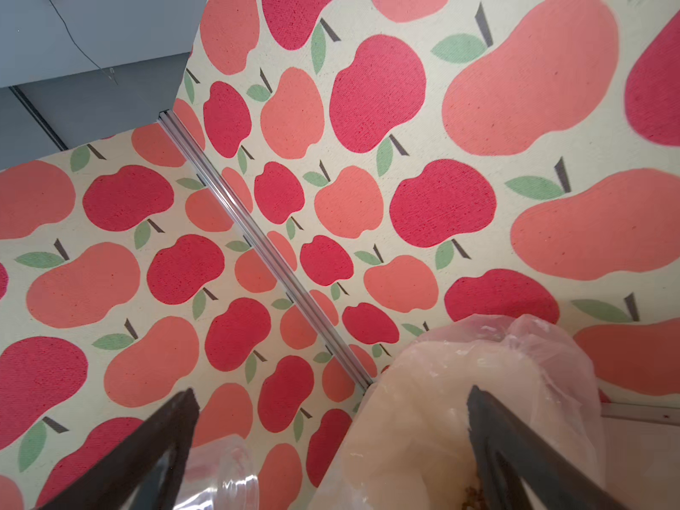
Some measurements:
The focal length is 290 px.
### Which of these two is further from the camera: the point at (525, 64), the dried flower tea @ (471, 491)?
the dried flower tea @ (471, 491)

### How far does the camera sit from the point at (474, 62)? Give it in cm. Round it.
38 cm

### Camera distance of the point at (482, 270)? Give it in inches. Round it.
20 in

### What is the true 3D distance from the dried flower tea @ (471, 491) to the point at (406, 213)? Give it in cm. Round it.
42 cm

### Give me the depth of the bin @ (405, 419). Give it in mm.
419 mm

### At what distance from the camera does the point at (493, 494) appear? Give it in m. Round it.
0.09 m

